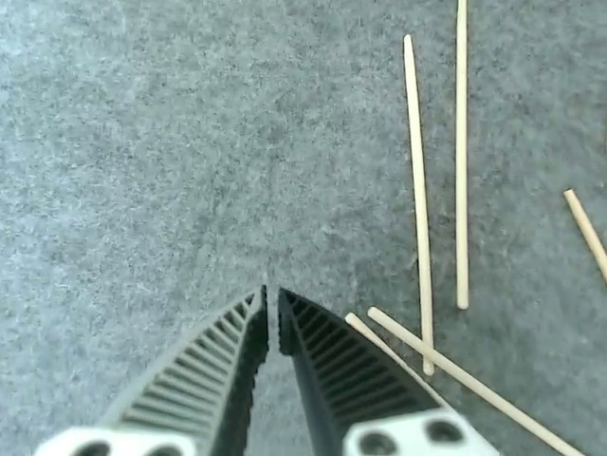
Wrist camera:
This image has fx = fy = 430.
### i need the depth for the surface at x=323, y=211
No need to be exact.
23 centimeters.

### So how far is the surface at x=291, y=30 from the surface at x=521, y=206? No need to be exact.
17 centimeters.

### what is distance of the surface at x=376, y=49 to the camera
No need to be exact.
25 centimeters.

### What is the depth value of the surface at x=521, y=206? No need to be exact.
24 centimeters.

